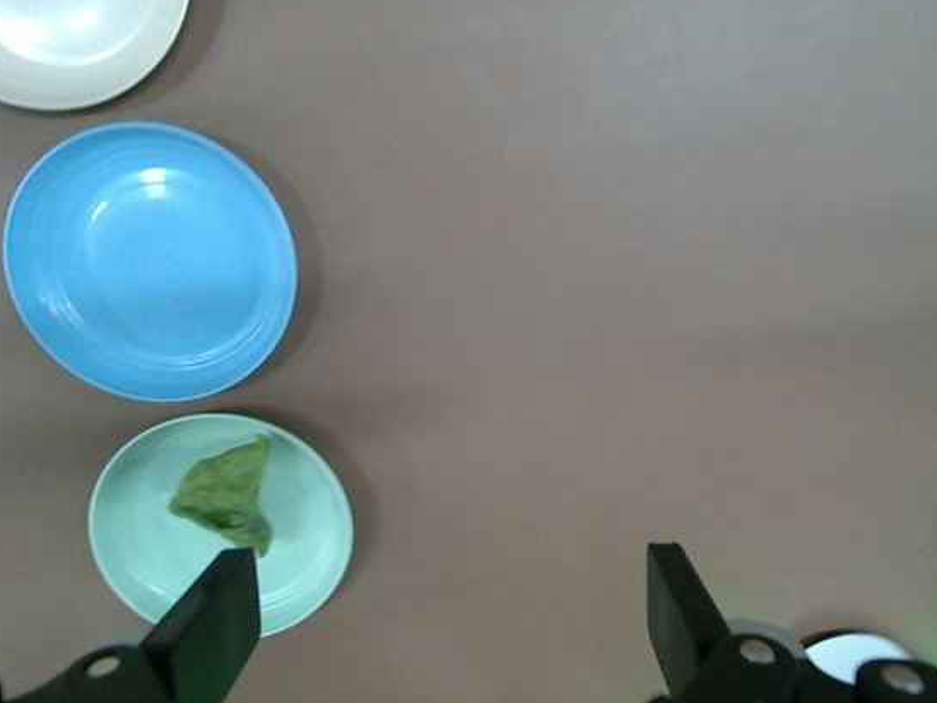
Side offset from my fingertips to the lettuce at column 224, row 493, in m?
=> left 0.182 m
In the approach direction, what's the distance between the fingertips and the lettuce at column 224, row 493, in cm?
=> 30.0 cm
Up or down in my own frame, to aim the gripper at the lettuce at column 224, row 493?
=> down
